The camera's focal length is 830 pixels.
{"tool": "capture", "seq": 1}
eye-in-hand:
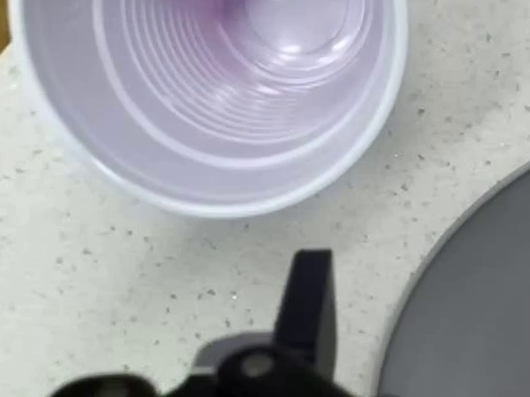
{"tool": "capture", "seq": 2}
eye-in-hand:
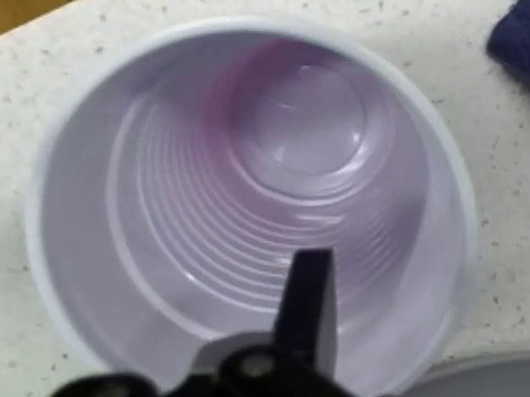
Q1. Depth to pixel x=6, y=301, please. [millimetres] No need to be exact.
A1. 322 mm

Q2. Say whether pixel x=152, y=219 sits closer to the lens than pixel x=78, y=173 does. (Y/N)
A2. N

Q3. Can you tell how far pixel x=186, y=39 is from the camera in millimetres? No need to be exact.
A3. 163 mm

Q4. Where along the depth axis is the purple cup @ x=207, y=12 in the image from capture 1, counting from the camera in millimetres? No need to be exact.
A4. 298 mm

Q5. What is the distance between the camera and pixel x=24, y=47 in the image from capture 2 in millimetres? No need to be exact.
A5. 292 mm

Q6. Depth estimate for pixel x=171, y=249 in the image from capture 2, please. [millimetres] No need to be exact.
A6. 229 mm

